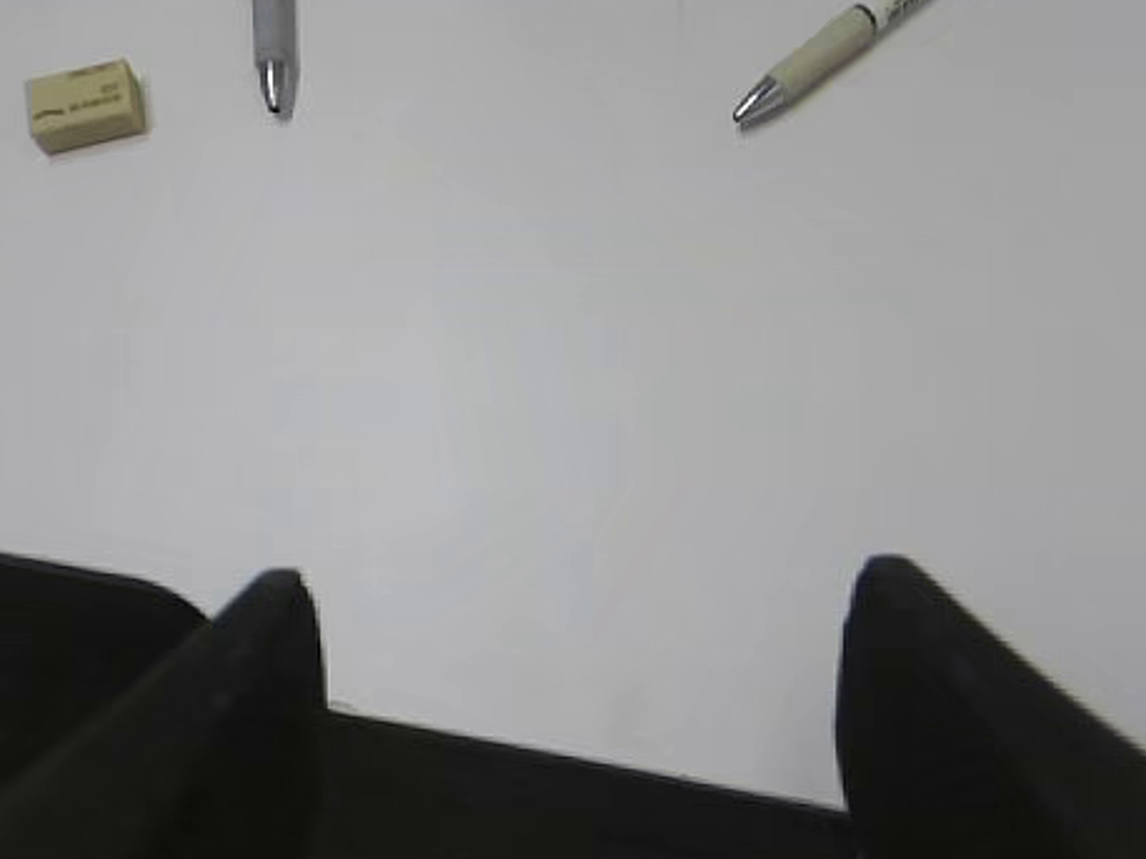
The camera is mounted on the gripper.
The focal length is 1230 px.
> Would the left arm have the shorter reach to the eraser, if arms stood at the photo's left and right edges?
Yes
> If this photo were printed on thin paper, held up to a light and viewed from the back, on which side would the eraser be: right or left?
Right
